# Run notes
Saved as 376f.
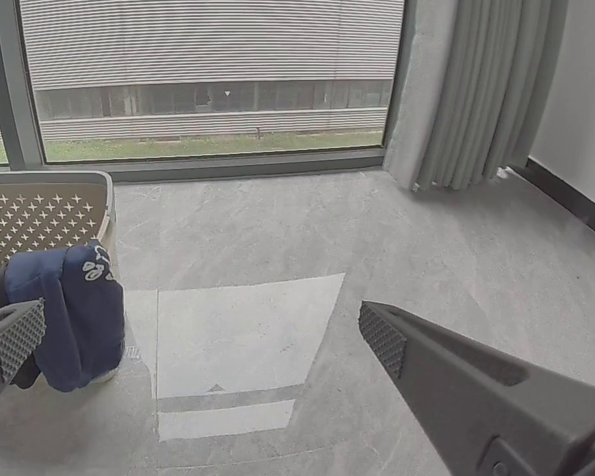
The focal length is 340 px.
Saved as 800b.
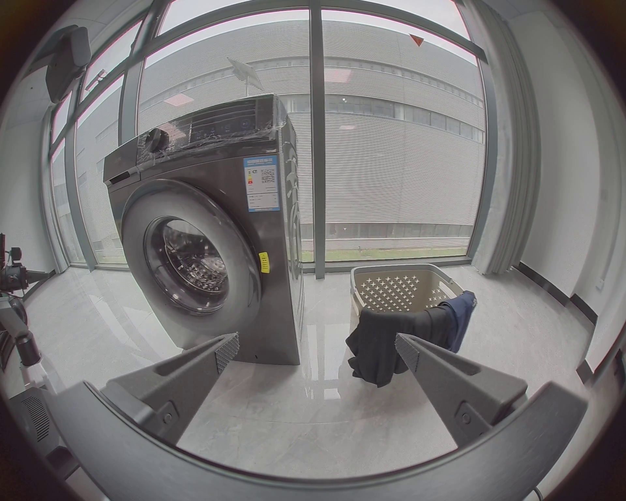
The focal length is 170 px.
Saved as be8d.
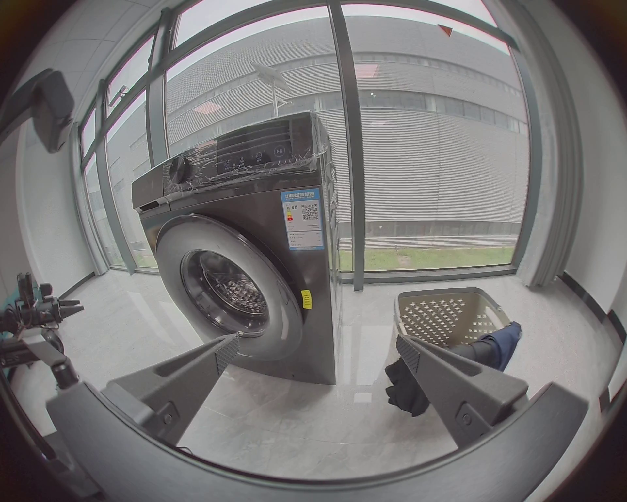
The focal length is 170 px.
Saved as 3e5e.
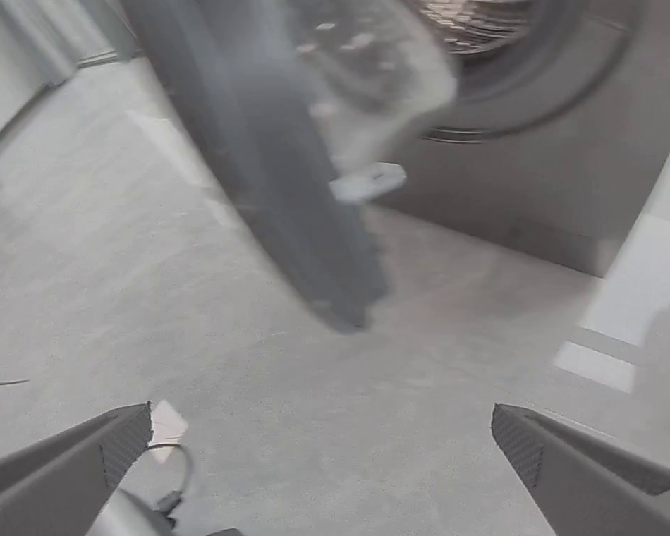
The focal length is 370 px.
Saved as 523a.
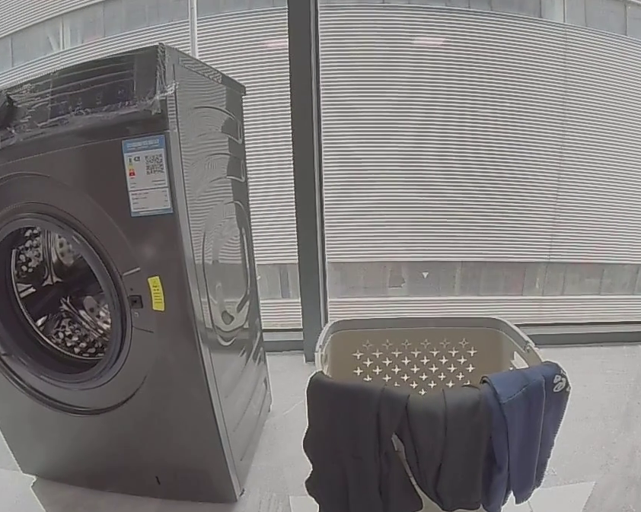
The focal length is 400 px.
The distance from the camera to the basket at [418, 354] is 31 in.
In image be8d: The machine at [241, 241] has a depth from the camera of 11 in.
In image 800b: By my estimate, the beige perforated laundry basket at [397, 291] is 26 in from the camera.
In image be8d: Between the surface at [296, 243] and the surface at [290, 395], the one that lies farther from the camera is the surface at [290, 395].
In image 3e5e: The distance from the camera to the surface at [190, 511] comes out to 22 in.
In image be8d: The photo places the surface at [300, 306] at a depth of 15 in.
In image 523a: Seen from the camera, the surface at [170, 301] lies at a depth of 23 in.
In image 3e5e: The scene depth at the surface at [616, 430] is 17 in.
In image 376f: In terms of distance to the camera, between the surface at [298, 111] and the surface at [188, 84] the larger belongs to the surface at [298, 111].
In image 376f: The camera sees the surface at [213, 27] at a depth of 38 in.
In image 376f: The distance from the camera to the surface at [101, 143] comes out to 43 in.
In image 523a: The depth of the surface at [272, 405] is 43 in.
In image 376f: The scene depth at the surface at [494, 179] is 59 in.
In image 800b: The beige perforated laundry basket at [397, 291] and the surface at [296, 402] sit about 23 in from each other.
